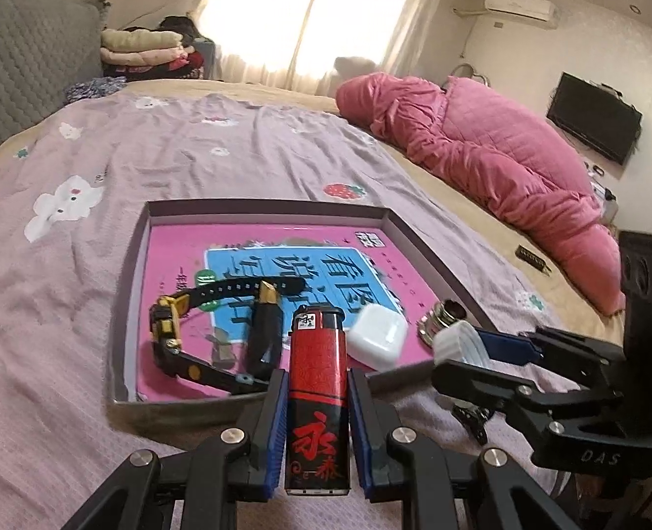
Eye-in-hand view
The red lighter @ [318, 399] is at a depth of 0.102 metres.
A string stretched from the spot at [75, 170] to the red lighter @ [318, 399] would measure 0.491 metres.
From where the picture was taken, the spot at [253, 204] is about 0.324 metres away.
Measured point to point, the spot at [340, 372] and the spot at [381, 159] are 0.620 metres apart.
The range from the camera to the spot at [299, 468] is 0.086 metres.
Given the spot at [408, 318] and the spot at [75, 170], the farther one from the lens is the spot at [75, 170].
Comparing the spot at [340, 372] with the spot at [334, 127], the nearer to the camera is the spot at [340, 372].
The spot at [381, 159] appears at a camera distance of 0.651 metres.
